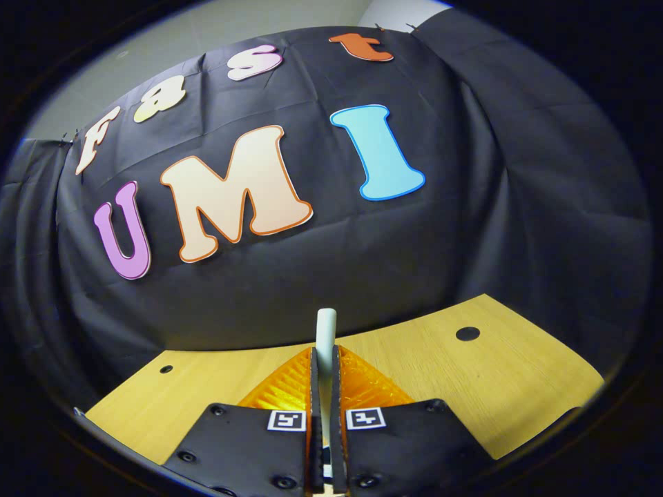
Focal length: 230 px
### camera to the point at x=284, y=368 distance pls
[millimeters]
About 102 mm.

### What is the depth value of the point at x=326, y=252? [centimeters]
The point at x=326, y=252 sits about 52.8 cm away.

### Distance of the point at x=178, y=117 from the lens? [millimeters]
Approximately 455 mm.

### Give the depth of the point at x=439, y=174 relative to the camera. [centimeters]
It's roughly 50.9 cm from the lens.

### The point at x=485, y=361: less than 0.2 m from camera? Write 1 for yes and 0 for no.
0

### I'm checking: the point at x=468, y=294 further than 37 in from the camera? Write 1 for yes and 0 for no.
0

